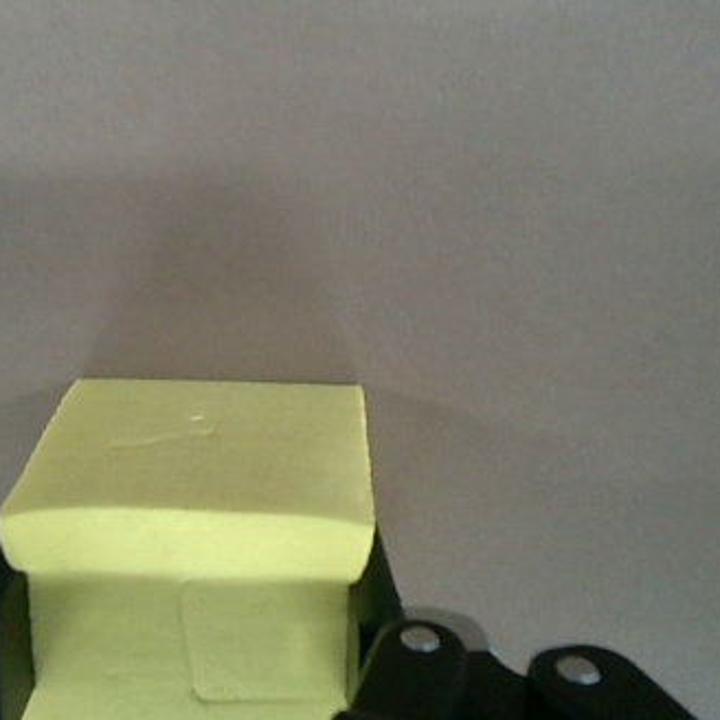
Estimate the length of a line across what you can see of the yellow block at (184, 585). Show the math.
Real size ≈ 5.1 cm
Endpoints: (29, 585), (347, 585)
Size in pixels = 347 − 29 = 318 px
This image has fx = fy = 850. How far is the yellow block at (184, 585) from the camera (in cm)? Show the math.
Depth = focal length × real size ÷ size in pixels = 850 × 5.1 ÷ 318 = 13.6 cm
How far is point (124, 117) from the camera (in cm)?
17.1
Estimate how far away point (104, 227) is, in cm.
17.8
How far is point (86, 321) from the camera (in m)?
0.184
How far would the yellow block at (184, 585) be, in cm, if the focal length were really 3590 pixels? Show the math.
Depth = focal length × real size ÷ size in pixels = 3590 × 5.1 ÷ 318 = 57.6 cm
